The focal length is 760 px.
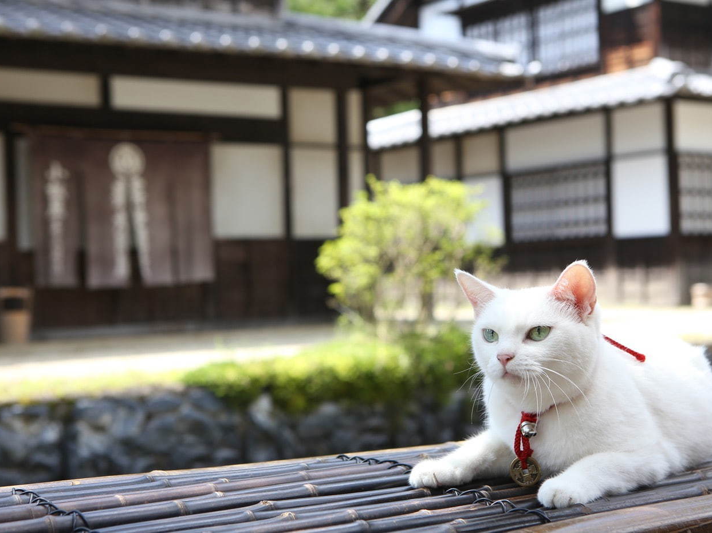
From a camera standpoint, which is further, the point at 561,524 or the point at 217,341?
the point at 217,341

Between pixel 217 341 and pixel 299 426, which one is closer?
pixel 299 426

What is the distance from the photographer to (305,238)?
11.9 metres

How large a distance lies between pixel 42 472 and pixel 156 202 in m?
5.29

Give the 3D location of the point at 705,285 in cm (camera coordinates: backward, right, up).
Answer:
(-1362, 632, -35)

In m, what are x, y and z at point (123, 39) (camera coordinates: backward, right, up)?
(-8.97, -2.74, 2.68)

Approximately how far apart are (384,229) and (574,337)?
5690 mm

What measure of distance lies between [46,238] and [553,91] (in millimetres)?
10747

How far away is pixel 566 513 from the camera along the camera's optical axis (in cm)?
202

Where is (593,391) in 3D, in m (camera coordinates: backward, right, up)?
(-2.23, 0.70, -0.37)

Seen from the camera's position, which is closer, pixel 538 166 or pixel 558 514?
pixel 558 514

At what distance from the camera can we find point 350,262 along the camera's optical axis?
8.01 metres

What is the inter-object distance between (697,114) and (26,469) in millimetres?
12732

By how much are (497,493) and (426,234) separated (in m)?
5.54

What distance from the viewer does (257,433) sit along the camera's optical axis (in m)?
6.72

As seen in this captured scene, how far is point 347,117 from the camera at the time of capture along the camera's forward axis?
12.3m

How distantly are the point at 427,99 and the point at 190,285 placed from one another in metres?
4.61

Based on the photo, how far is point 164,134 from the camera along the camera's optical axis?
10796 millimetres

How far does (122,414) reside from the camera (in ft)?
20.8

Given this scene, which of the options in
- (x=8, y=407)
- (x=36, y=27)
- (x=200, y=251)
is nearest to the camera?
(x=8, y=407)

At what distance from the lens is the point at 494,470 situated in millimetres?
2473

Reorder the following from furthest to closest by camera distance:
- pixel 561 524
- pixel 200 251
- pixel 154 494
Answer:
pixel 200 251 > pixel 154 494 > pixel 561 524

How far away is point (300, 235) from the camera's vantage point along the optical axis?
11.8 metres
